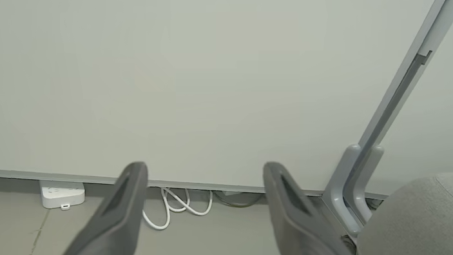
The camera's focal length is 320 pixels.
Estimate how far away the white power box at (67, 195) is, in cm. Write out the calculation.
Physical size ≈ 9.6 cm
Edge pixels: (41, 194), (84, 197)
Size in pixels = √((84 - 41)² + (197 - 194)²) = 43 px
Depth = focal length · physical size / size in pixels = 320 · 9.6 / 43 = 71.4 cm
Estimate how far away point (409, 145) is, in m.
0.865
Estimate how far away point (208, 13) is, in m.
0.578
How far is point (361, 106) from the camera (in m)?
0.754
